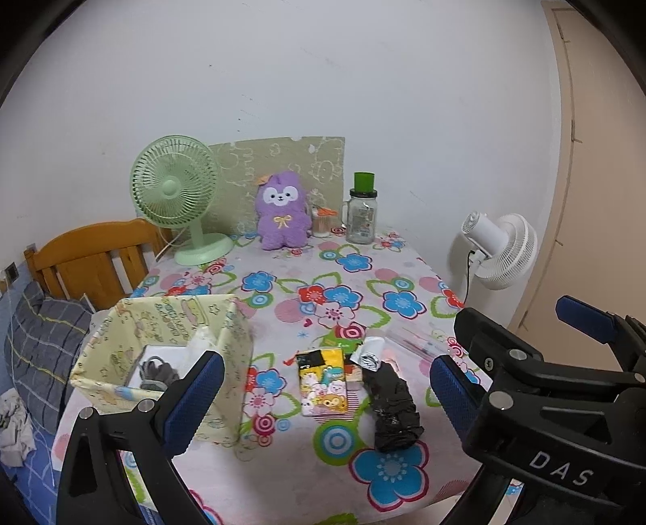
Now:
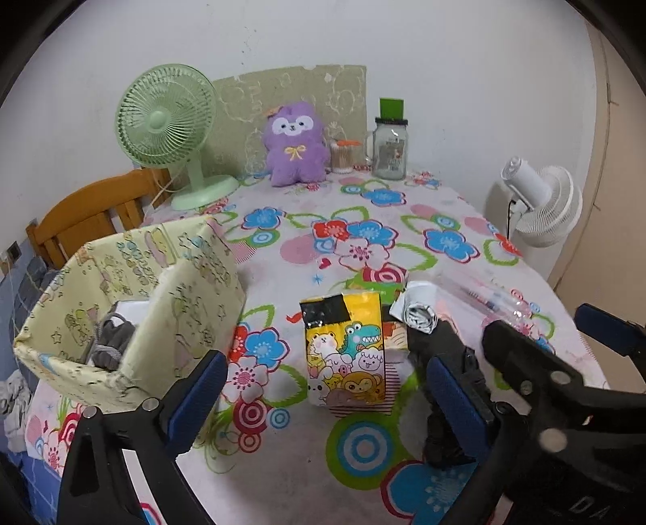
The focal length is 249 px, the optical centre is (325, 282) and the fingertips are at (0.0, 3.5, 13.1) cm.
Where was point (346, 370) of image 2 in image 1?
[323, 393]
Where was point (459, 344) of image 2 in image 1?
[395, 378]
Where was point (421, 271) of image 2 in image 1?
[376, 328]
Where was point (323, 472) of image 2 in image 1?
[312, 456]
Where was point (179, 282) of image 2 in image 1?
[225, 343]
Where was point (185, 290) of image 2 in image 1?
[228, 347]
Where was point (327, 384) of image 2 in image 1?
[312, 402]
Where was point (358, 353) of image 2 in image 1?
[330, 383]
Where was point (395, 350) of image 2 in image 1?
[354, 382]
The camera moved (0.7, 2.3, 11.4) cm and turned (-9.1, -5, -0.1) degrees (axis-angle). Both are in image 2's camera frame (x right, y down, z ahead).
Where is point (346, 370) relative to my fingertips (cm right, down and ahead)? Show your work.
In image 1: (323, 393)
Lens distortion: too large to triangulate
Estimated depth ≈ 15.0 cm
Right of the camera ≈ 1.4 cm
Down from the camera ≈ 5.6 cm
From the fingertips = (right, down, depth) - fingertips = (1.4, 5.6, 15.0) - (0.0, 3.5, 13.1) = (1.4, 2.1, 1.9) cm
If I closed now, would that point be between the fingertips? no
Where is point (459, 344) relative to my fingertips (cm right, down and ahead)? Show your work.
In image 1: (395, 378)
Lens distortion: too large to triangulate
Estimated depth ≈ 15.6 cm
Right of the camera ≈ 9.6 cm
Down from the camera ≈ 4.5 cm
From the fingertips = (right, down, depth) - fingertips = (9.6, 4.5, 15.6) - (0.0, 3.5, 13.1) = (9.6, 1.0, 2.5) cm
If I closed now, would that point be between the fingertips? no
